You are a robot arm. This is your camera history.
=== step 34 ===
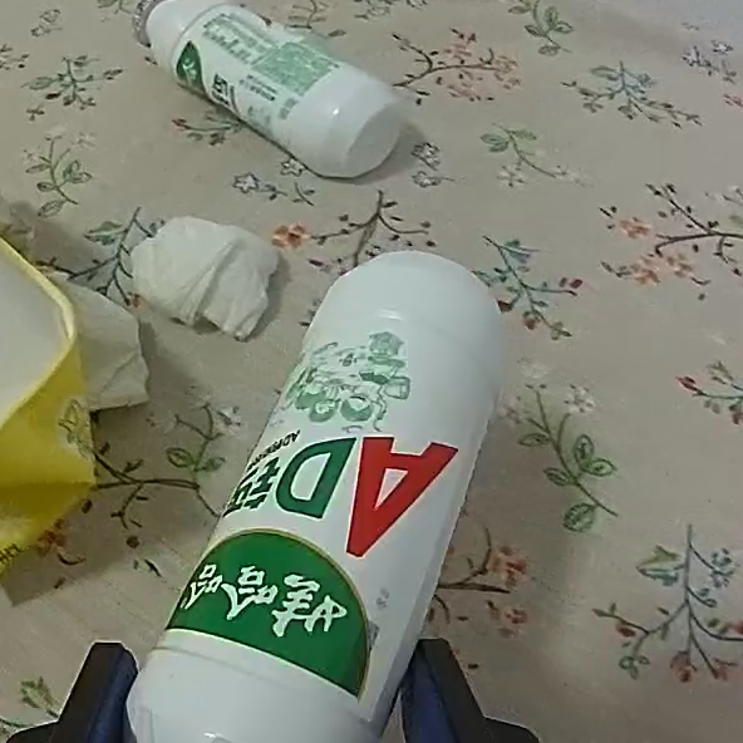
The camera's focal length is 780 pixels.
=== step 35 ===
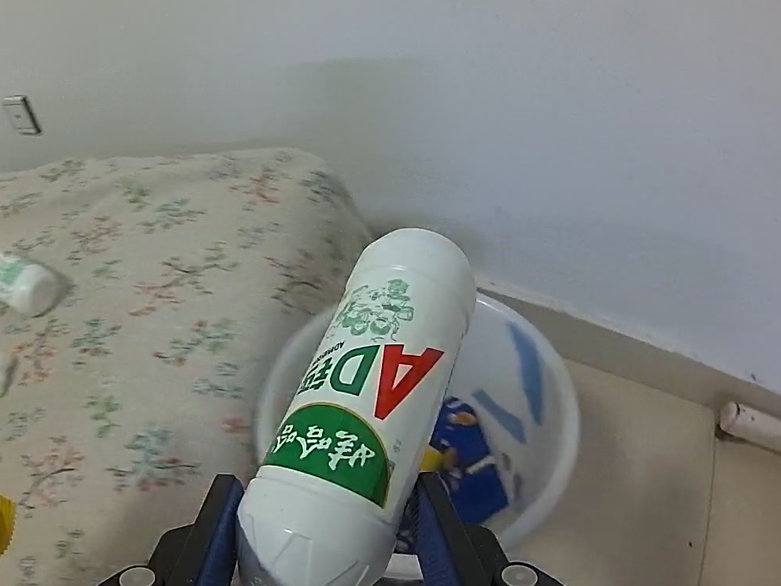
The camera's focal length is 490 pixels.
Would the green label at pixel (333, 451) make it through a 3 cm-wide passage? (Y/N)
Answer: Y
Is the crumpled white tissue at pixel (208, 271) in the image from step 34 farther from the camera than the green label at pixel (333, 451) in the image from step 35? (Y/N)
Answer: Y
